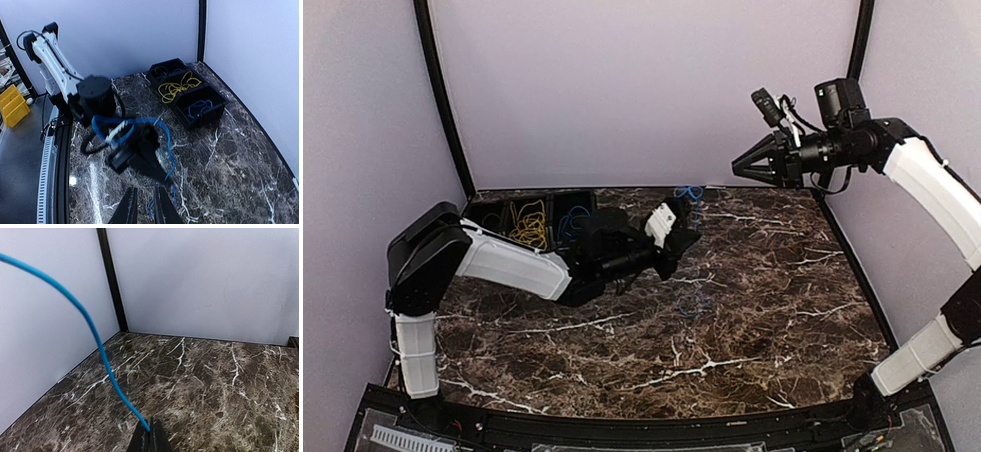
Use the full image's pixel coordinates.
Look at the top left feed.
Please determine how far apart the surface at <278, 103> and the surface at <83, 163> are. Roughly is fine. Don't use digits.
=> Seventy centimetres
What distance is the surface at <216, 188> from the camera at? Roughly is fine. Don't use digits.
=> Thirty-nine centimetres
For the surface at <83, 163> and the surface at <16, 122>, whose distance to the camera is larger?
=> The surface at <16, 122>
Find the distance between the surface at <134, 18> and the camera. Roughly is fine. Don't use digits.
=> Sixty-eight centimetres
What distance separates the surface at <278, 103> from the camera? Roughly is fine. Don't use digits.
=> Forty-two centimetres
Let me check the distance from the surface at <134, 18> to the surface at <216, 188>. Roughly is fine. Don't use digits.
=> Seventy-seven centimetres
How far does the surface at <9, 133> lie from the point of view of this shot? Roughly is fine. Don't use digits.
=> Sixty-two centimetres
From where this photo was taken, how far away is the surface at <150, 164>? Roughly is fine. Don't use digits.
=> Twenty-four centimetres
